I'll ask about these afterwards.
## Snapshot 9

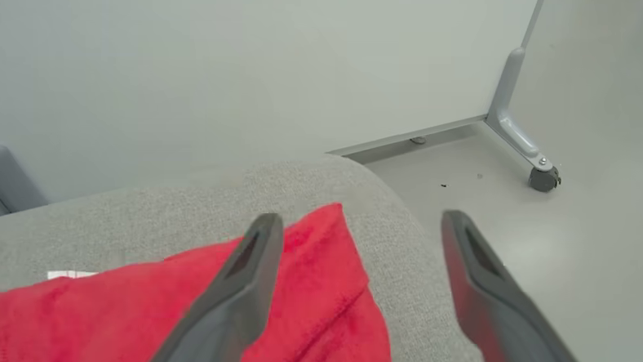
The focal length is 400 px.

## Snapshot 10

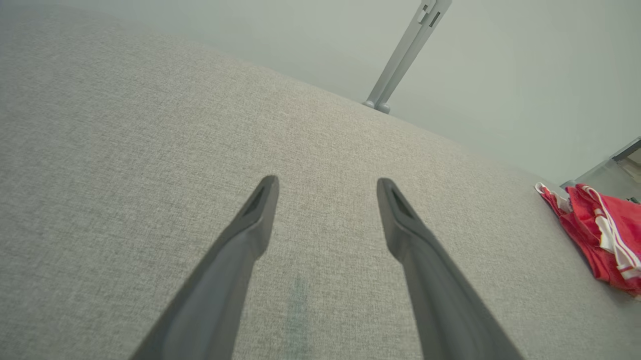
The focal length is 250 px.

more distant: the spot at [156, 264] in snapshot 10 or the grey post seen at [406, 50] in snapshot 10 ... the grey post seen at [406, 50] in snapshot 10
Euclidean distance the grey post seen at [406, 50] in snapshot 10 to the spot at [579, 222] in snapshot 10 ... 491 millimeters
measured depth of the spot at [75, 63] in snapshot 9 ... 543 millimeters
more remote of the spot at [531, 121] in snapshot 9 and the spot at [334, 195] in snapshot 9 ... the spot at [531, 121] in snapshot 9
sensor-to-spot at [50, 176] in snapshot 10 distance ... 141 millimeters
